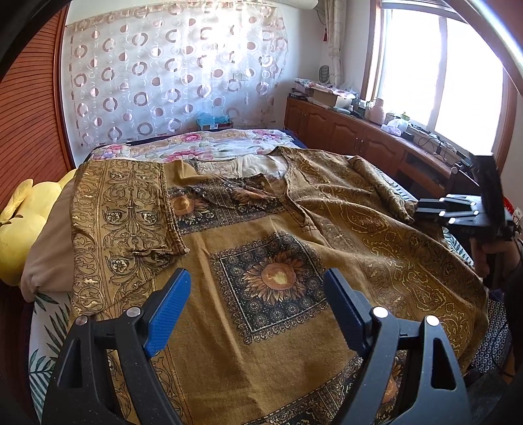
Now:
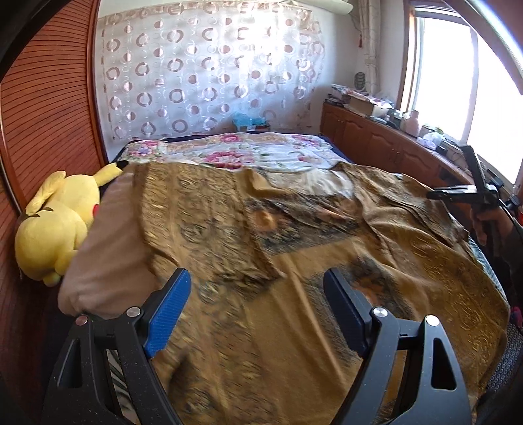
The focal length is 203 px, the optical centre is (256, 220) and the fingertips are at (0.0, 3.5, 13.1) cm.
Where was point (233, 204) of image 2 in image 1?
[154, 191]
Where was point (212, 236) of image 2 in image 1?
[131, 219]
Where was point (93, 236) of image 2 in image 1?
[45, 229]
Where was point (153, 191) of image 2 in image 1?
[86, 184]
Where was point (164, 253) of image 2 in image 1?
[84, 231]
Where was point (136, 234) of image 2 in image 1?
[70, 221]
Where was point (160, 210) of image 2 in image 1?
[89, 199]
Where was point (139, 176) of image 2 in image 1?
[80, 174]
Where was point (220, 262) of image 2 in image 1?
[135, 241]
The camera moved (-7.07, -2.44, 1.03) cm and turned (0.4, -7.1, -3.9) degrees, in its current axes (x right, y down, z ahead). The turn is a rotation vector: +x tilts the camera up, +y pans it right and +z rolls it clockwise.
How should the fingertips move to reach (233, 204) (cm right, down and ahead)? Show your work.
In image 1: (154, 191)
Lens distortion: too large to triangulate
Depth by eye ≈ 24.2 cm
Right of the camera = (x - centre x) · depth / focal length = (233 - 256) · 24.2 / 203 = -2.7 cm
Down from the camera = (y - centre y) · depth / focal length = (204 - 220) · 24.2 / 203 = -1.9 cm
Offset = (right, down, depth) - fingertips = (-2.7, -1.9, 24.2) - (0.0, 3.5, 13.1) = (-2.7, -5.4, 11.1) cm
Between the fingers? no
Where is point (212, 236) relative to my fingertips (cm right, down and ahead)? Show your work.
In image 1: (131, 219)
Lens distortion: too large to triangulate
Depth by eye ≈ 19.9 cm
Right of the camera = (x - centre x) · depth / focal length = (212 - 256) · 19.9 / 203 = -4.3 cm
Down from the camera = (y - centre y) · depth / focal length = (236 - 220) · 19.9 / 203 = 1.6 cm
Offset = (right, down, depth) - fingertips = (-4.3, 1.6, 19.9) - (0.0, 3.5, 13.1) = (-4.3, -1.9, 6.8) cm
Between the fingers? no
